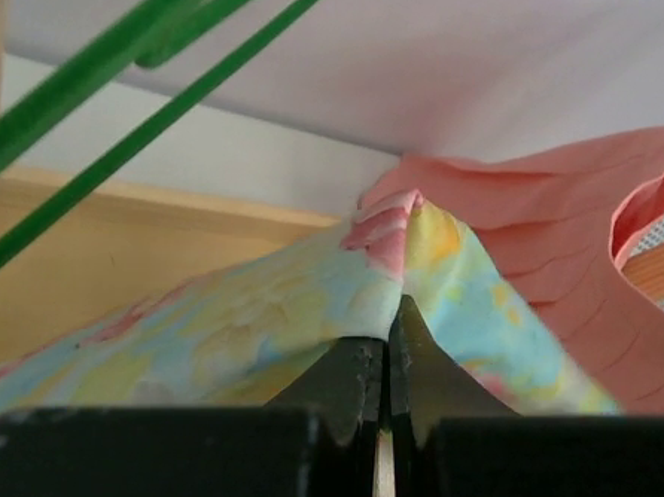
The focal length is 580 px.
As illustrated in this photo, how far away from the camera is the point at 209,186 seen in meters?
0.617

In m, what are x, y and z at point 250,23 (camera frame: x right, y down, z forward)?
(-0.075, -0.208, 0.539)

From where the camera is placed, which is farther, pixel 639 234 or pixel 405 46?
pixel 405 46

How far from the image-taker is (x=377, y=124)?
2.290 ft

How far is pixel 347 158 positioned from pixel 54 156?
0.321m

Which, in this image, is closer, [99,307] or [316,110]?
[99,307]

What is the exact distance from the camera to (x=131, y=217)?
0.548 meters

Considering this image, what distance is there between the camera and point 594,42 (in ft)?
1.880

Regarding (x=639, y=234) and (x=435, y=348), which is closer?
(x=435, y=348)

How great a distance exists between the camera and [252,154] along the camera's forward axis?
657mm

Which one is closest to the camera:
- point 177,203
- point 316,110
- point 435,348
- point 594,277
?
point 435,348

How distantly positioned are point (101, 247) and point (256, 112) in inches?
9.22

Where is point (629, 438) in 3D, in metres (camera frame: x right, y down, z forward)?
(0.017, 0.011, 0.031)

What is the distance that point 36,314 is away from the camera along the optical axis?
49.3 centimetres

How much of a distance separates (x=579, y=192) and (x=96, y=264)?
1.396 ft

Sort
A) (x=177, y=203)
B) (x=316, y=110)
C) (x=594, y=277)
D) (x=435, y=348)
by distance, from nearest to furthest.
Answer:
1. (x=435, y=348)
2. (x=594, y=277)
3. (x=177, y=203)
4. (x=316, y=110)

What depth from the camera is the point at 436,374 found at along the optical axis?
0.300 feet

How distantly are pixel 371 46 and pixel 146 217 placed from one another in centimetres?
27.2

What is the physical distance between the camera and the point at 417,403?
3.09 inches

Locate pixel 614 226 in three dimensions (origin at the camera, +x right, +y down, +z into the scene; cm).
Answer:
(23.0, -1.8, 45.3)

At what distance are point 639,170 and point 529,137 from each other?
0.993 feet

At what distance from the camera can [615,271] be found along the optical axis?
430 mm

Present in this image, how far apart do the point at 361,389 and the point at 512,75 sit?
0.604 metres
